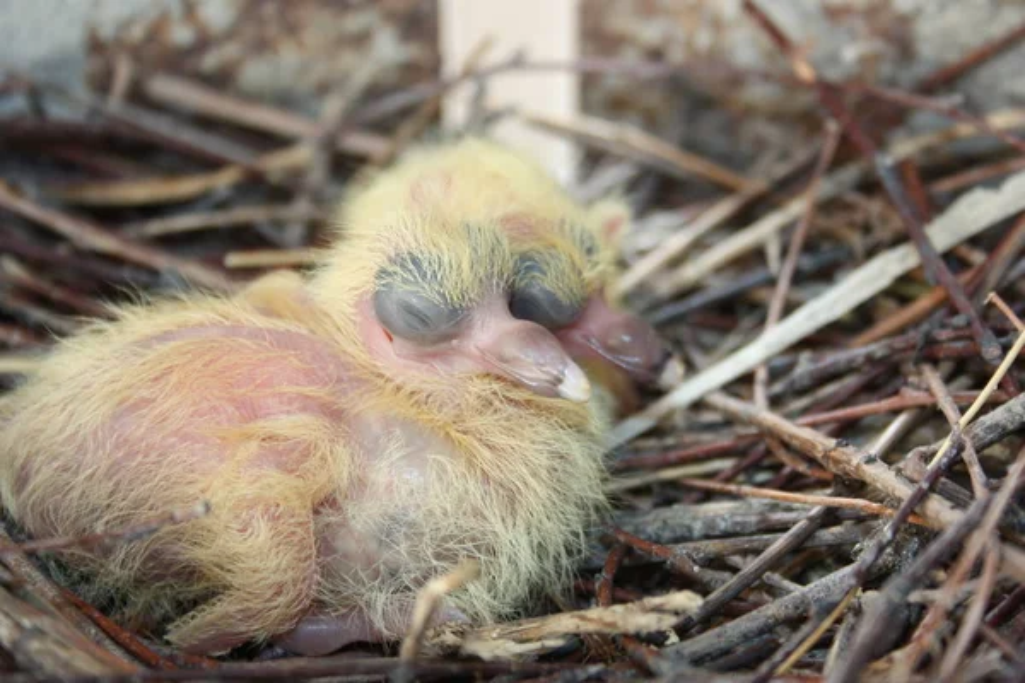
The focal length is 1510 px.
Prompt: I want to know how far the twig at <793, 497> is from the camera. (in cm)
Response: about 22.4 cm

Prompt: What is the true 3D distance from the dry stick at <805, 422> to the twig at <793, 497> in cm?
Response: about 1.9 cm

